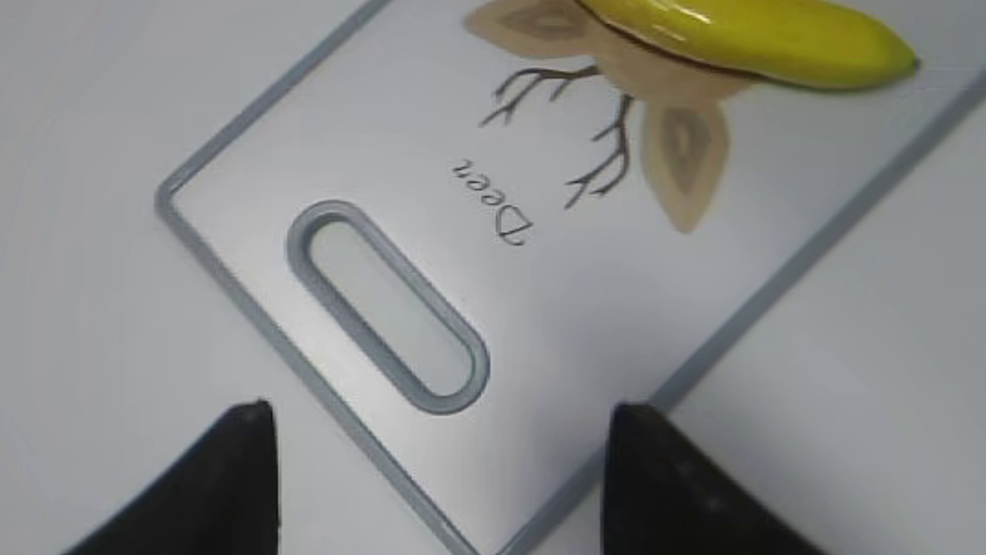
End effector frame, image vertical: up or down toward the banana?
The answer is up.
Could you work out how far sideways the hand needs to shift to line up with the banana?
It's 11.2 cm right.
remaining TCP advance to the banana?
Still 27.3 cm.
